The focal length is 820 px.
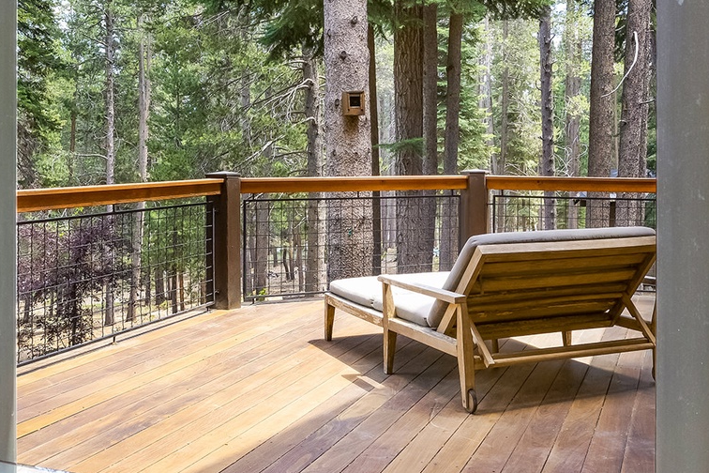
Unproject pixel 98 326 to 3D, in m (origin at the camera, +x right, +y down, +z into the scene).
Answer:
(-1.55, 0.52, 5.12)

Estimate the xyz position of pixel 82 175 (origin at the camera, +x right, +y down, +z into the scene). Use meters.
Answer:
(-3.65, -0.84, 11.13)

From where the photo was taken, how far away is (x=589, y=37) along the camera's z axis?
12209 millimetres

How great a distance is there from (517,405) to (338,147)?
3207mm

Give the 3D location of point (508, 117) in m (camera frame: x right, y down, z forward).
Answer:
(2.59, -2.01, 13.64)

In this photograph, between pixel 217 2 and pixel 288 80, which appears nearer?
pixel 217 2

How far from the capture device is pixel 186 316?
5.03m

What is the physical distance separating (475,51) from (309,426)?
10864 mm

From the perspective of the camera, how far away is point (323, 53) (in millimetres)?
7446

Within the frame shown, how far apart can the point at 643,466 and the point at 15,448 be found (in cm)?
189

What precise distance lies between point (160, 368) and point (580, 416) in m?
1.91

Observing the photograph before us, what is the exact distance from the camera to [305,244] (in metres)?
6.06

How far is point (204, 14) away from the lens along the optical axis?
862cm

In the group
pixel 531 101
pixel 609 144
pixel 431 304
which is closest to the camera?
pixel 431 304

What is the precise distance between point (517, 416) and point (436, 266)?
3.88 meters

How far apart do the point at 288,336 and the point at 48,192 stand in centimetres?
147

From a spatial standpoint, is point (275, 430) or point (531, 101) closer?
point (275, 430)

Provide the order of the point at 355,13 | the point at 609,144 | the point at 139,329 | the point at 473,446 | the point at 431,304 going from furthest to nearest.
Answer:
the point at 609,144
the point at 355,13
the point at 139,329
the point at 431,304
the point at 473,446

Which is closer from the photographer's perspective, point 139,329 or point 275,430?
point 275,430

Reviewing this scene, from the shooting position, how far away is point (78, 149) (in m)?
11.1

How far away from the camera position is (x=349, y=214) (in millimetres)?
6008

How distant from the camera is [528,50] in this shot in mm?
13609

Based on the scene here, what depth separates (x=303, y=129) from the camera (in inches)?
400
